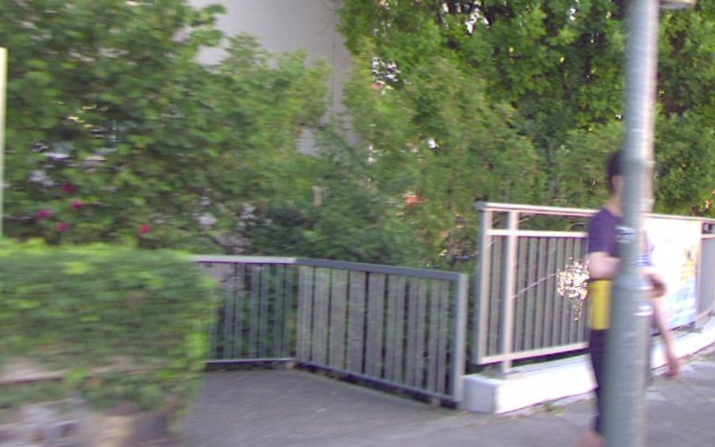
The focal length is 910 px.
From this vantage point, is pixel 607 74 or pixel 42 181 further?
pixel 607 74

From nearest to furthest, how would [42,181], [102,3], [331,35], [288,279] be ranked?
1. [102,3]
2. [42,181]
3. [288,279]
4. [331,35]

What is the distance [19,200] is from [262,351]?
226cm

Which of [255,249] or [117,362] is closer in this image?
[255,249]

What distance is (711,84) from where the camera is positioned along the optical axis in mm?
12629

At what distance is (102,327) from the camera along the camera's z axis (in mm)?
3973

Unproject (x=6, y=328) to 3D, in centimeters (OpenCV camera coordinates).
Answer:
(-145, 42, 371)

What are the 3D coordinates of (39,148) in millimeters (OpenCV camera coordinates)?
(-2518, -572, 7094)

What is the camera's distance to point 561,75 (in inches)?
483

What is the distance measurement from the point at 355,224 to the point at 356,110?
252cm

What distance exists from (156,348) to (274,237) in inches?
57.2

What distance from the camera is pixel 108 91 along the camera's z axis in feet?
22.0

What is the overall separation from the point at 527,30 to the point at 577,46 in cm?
69

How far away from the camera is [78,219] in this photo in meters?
6.70

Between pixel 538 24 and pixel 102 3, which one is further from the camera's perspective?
pixel 538 24

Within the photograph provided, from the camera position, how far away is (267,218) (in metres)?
8.84

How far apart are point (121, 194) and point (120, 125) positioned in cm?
65

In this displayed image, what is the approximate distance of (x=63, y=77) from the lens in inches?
293

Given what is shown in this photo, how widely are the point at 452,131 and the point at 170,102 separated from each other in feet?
12.0

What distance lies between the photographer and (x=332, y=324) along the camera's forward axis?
7491mm

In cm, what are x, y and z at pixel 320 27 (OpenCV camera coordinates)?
(-81, -406, 1954)

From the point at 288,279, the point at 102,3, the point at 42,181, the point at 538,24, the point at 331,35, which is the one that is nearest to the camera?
the point at 102,3

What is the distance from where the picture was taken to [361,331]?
6.95 metres
